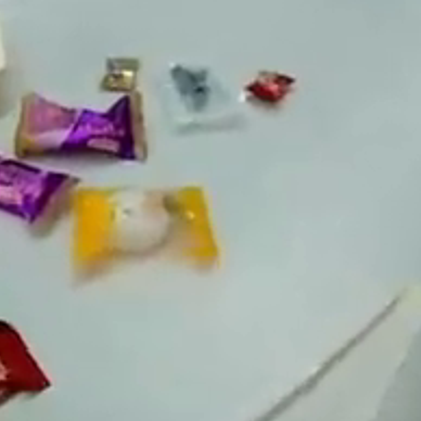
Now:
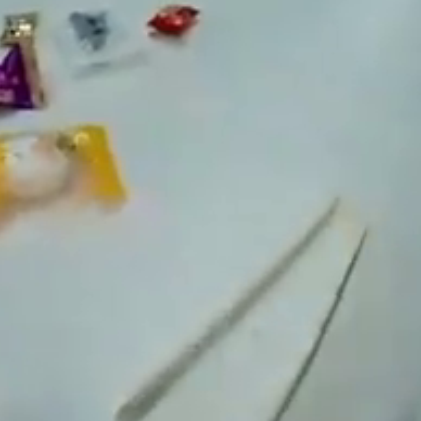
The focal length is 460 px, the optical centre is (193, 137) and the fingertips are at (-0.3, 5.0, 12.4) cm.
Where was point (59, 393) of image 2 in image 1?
out of view
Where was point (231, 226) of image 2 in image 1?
[312, 300]
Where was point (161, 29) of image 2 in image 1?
[259, 95]
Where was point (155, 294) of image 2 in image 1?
[240, 355]
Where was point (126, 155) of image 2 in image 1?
[221, 217]
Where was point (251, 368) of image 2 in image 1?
out of view
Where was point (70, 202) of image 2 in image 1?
[166, 258]
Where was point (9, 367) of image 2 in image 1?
[102, 407]
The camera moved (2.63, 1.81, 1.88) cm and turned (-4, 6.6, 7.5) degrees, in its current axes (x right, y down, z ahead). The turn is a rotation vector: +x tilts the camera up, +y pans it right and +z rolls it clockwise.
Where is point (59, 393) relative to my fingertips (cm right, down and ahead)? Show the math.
In image 1: out of view, so can't triangulate
Depth ~ 13.8 cm
Right of the camera ~ -4.7 cm
Down from the camera ~ 8.9 cm
Offset = (right, down, depth) - fingertips = (-4.7, 8.9, 13.8) - (-0.3, 5.0, 12.4) = (-4.4, 3.9, 1.4) cm
Between the fingers? no
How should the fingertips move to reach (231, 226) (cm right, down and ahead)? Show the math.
In image 1: (312, 300)
Lens distortion: too large to triangulate
Depth ~ 20.0 cm
Right of the camera = (x - centre x) * depth / focal length = (231 - 193) * 20.0 / 460 = 1.7 cm
Down from the camera = (y - centre y) * depth / focal length = (226 - 137) * 20.0 / 460 = 3.9 cm
Offset = (right, down, depth) - fingertips = (1.7, 3.9, 20.0) - (-0.3, 5.0, 12.4) = (2.0, -1.1, 7.6) cm
Between the fingers? no
